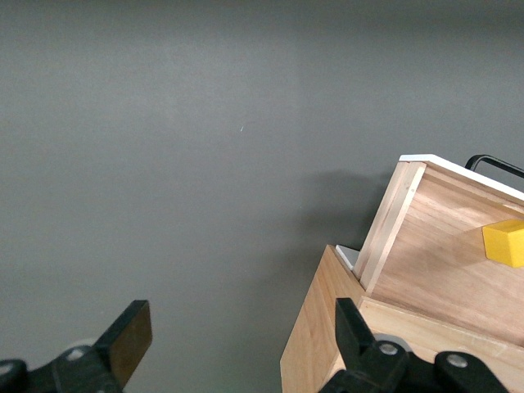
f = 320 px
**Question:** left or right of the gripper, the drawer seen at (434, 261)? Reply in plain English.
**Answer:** To grasp the drawer seen at (434, 261), the jaws have to slide right.

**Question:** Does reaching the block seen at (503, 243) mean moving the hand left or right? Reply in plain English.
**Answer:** For alignment with the block seen at (503, 243), the direction of travel is right.

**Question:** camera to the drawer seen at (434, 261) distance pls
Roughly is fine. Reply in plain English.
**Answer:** The drawer seen at (434, 261) is at a depth of 464 millimetres.

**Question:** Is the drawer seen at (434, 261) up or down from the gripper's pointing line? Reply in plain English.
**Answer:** In the gripper frame, the vertical direction toward the drawer seen at (434, 261) is down.

